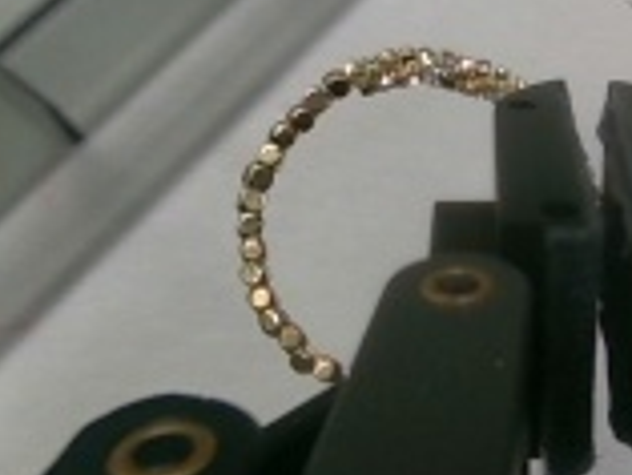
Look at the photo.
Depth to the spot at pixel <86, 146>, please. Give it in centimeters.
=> 18.3 cm
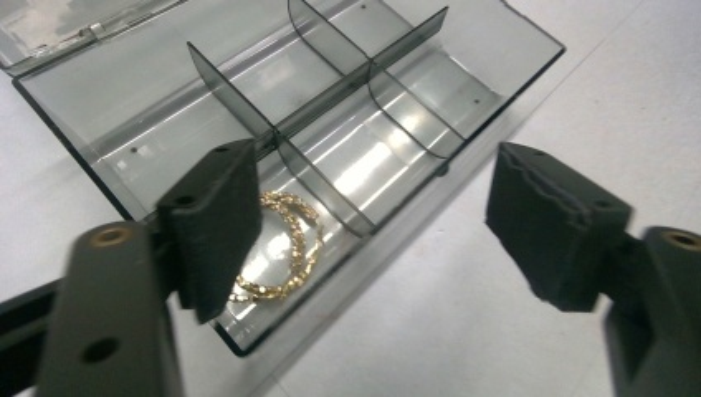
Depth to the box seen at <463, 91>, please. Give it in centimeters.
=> 20.1 cm
